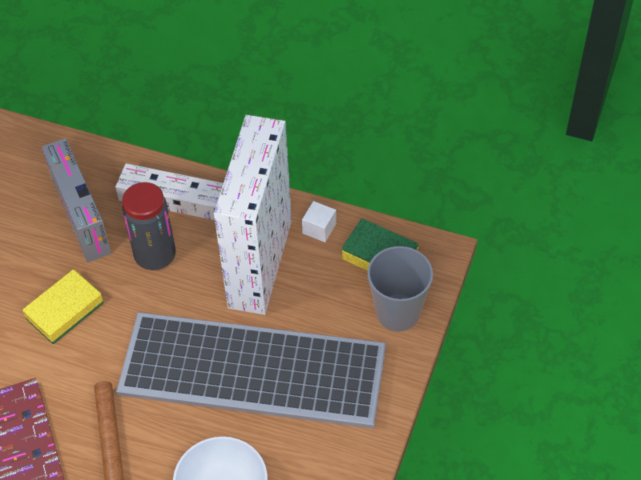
* **the jar seen at [148, 226] distance to camera:** 6 feet
* **the spot at [38, 438] distance to camera:** 6 feet
* **the spot at [229, 138] distance to camera:** 10 feet
* **the box seen at [254, 214] distance to camera:** 6 feet
* **the cube seen at [319, 222] distance to camera:** 6 feet
* **the spot at [486, 242] distance to camera:** 10 feet
